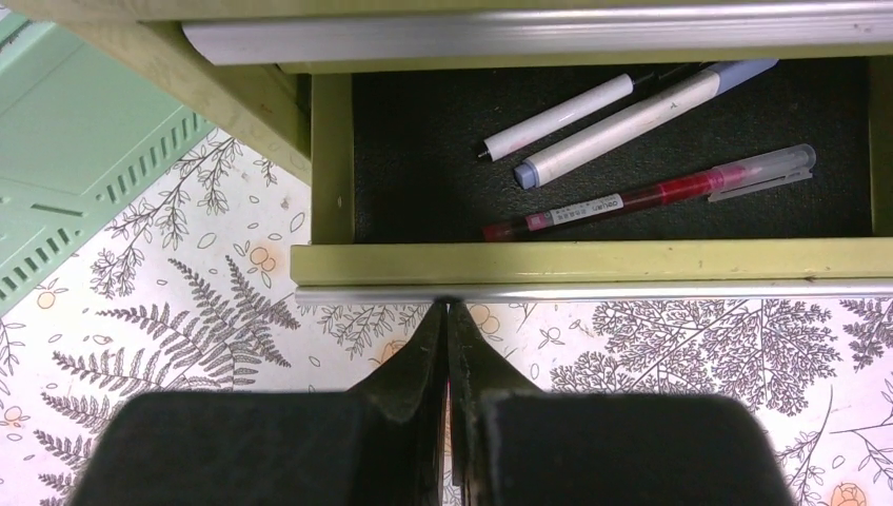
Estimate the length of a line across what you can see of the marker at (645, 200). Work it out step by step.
Actual size ≈ 14.4 cm
Edge pixels: (486, 241), (815, 158)
Size in the image = sqrt((815 - 486)^2 + (241 - 158)^2) = 339 px
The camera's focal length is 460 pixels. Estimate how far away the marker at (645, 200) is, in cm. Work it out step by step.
Distance from the camera = focal length * actual size / size in the image = 460 * 14.4 / 339 = 19.5 cm
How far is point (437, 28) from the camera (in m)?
0.086
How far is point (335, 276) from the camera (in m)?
0.138
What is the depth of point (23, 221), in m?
0.184
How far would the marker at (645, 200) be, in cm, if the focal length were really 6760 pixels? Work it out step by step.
Distance from the camera = focal length * actual size / size in the image = 6760 * 14.4 / 339 = 287.2 cm
